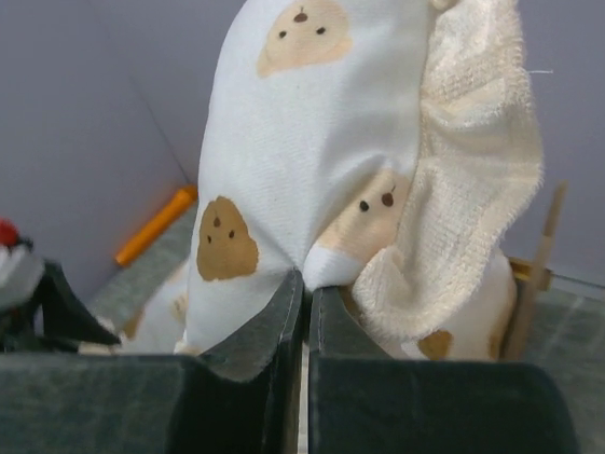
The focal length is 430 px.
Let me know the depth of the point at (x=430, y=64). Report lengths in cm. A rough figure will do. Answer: About 14 cm
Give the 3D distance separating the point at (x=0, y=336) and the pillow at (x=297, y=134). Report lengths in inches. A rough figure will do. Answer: About 14 in
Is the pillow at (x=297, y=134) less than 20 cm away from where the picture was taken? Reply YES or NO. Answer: YES
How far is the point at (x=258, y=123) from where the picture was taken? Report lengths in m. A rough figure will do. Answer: About 0.15 m
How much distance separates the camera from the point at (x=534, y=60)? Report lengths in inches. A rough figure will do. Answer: About 17 in
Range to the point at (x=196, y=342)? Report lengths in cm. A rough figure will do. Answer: About 18 cm
